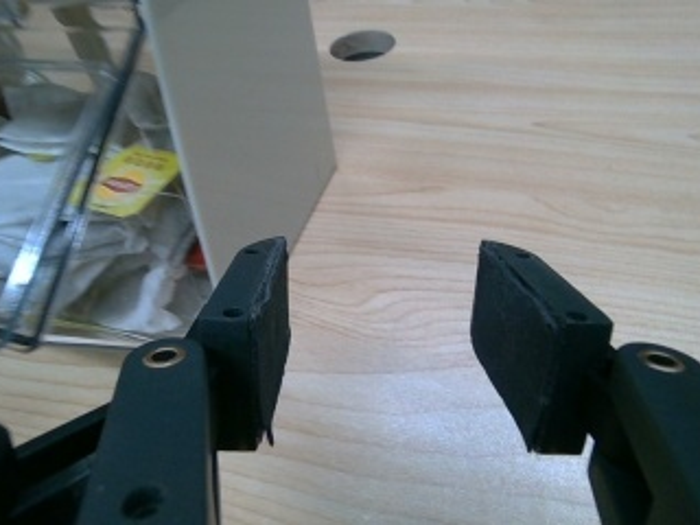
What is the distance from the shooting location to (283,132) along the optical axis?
0.649ft

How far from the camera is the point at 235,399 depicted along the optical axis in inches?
3.06

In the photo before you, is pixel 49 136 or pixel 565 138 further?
pixel 565 138

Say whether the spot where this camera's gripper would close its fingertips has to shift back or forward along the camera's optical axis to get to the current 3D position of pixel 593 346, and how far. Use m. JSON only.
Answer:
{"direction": "back", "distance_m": 0.038}

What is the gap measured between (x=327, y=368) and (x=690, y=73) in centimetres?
27.7

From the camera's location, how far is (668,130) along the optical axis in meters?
0.250

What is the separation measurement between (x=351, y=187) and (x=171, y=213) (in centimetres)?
11.1

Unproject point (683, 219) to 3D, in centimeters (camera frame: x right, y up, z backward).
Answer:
(14.6, 1.9, -20.9)

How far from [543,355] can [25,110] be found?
0.647 feet

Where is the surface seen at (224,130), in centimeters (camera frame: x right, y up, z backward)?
(-4.2, 4.4, -15.8)

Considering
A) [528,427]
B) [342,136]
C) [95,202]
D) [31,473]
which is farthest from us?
[342,136]

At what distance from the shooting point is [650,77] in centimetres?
28.3

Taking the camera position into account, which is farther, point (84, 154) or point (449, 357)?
point (449, 357)

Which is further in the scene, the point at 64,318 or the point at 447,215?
the point at 447,215

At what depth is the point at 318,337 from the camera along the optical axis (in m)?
0.193

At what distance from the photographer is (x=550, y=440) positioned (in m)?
0.081

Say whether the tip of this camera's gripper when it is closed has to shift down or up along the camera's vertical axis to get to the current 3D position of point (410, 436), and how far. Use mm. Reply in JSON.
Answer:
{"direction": "down", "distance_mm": 51}

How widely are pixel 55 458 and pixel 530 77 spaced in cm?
31.6

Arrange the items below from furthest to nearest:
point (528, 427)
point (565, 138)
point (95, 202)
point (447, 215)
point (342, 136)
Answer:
point (342, 136) → point (565, 138) → point (447, 215) → point (95, 202) → point (528, 427)

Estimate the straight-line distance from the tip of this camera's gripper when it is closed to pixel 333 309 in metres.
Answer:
0.091

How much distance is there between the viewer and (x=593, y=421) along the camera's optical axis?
0.247 ft

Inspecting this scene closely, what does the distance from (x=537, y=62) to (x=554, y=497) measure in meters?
0.268

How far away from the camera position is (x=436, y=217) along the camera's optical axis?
0.229 meters

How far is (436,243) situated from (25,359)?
19.0 centimetres

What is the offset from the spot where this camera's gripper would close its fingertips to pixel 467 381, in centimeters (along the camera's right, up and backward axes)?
(3.6, -3.5, -6.1)

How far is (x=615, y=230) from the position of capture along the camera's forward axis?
0.210 meters

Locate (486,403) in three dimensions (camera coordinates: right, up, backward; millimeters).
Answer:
(48, -50, -167)
